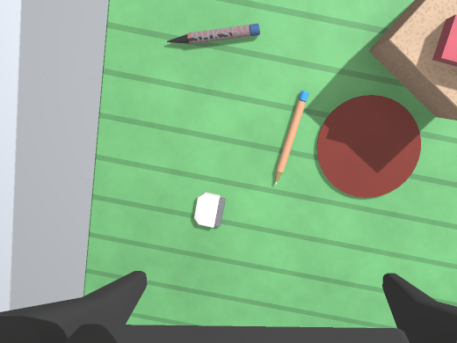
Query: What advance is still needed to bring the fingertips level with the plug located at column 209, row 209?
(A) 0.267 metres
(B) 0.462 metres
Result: A
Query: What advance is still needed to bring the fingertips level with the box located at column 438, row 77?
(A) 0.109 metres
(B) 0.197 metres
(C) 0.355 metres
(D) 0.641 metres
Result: B
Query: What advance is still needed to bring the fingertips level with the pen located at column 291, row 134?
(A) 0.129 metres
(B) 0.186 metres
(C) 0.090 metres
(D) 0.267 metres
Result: D
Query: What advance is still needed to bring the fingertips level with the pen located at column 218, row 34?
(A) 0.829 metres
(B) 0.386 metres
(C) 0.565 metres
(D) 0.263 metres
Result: D
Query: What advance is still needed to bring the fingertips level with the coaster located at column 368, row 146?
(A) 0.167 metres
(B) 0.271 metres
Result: B
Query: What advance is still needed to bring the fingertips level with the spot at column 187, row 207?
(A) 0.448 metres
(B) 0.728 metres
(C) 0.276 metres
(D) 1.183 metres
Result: C
